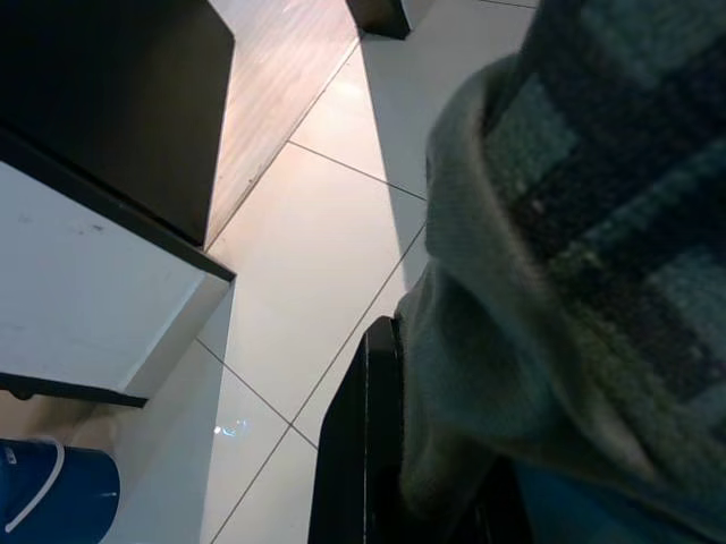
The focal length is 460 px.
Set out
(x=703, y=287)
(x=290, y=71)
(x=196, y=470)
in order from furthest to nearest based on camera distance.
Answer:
1. (x=290, y=71)
2. (x=196, y=470)
3. (x=703, y=287)

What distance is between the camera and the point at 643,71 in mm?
62

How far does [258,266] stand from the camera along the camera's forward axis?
1040 mm

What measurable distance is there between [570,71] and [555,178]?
0.015 metres

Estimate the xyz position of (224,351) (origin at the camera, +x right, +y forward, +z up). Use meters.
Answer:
(-0.311, 0.999, -0.179)

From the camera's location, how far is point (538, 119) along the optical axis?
0.232 feet

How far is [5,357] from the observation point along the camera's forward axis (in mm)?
754

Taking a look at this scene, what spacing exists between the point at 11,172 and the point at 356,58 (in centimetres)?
79.2

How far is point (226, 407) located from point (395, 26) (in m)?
0.953

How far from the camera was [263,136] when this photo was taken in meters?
1.158

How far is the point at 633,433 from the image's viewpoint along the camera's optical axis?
7.4 centimetres

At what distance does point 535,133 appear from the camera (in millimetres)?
71

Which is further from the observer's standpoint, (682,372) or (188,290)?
(188,290)

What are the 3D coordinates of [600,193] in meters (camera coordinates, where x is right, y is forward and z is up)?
(0.035, 0.068, 0.011)

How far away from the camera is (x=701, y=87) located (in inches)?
2.43

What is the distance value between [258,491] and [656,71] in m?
0.959

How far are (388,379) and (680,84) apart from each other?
0.060 meters

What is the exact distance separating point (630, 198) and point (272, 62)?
4.356ft

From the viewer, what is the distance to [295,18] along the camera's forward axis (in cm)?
126.7

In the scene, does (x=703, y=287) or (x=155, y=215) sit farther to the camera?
(x=155, y=215)

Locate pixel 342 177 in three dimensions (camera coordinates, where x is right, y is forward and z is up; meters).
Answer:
(-0.056, 1.040, 0.210)

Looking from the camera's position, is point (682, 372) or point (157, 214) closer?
point (682, 372)

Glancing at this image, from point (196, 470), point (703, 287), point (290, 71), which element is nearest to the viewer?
point (703, 287)
